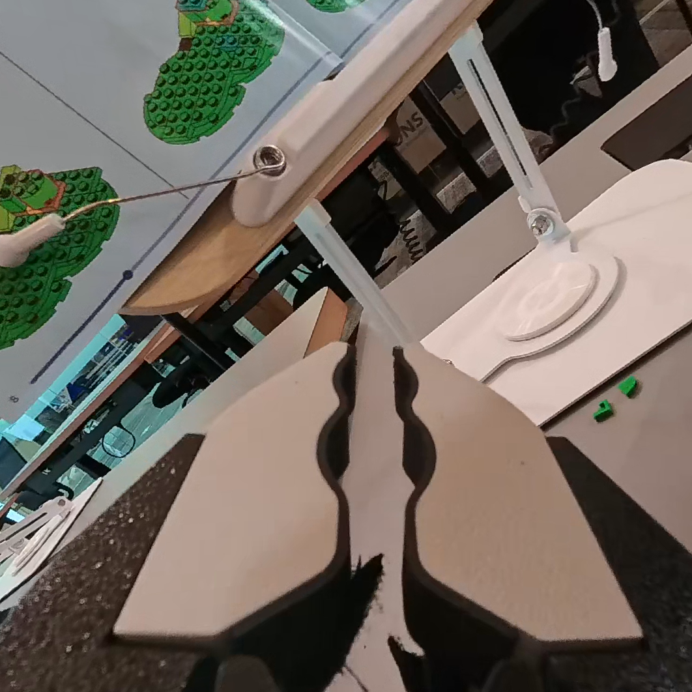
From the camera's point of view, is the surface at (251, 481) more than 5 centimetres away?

yep

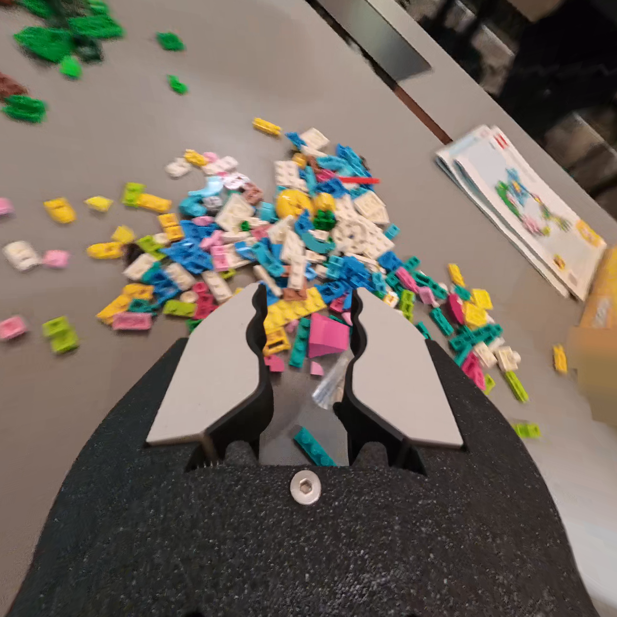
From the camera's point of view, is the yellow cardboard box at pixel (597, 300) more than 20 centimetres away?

yep

